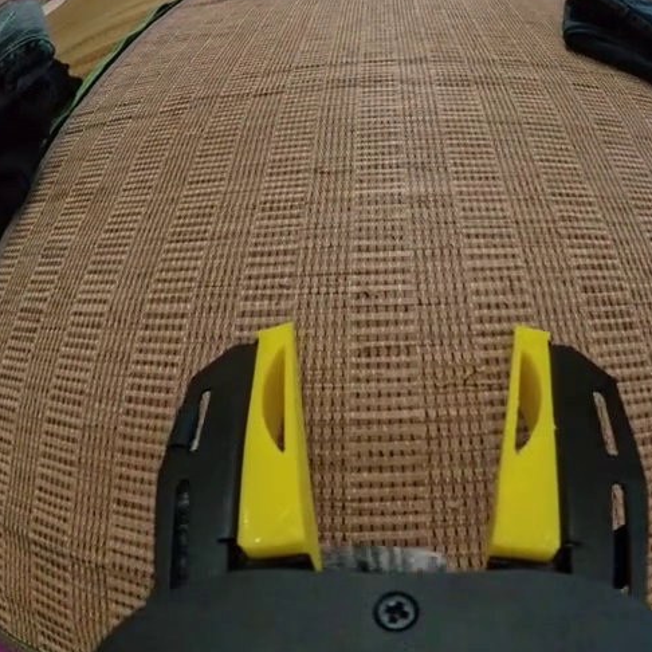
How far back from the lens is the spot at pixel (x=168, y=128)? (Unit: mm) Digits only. 195
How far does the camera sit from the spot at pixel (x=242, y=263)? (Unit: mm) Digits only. 132
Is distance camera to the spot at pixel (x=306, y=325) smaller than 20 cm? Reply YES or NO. YES
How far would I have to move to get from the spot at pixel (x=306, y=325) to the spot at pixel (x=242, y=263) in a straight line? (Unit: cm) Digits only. 3.5
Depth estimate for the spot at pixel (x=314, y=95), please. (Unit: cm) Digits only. 17.2
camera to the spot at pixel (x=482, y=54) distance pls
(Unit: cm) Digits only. 17.7
